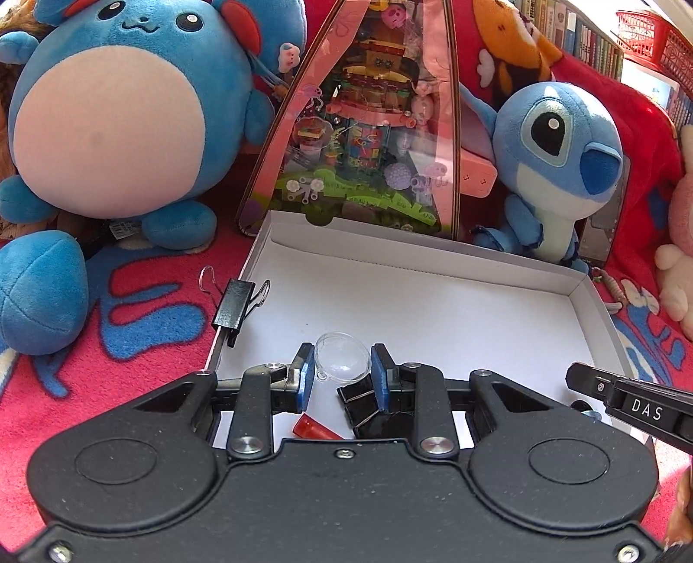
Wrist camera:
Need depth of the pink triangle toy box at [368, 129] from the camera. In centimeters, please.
21.3

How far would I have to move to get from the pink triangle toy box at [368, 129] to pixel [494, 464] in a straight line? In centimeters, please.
21.4

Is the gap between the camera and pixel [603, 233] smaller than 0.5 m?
Yes

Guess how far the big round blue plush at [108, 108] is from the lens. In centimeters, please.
13.3

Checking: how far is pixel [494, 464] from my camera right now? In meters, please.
0.050

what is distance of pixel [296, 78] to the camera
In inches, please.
6.8

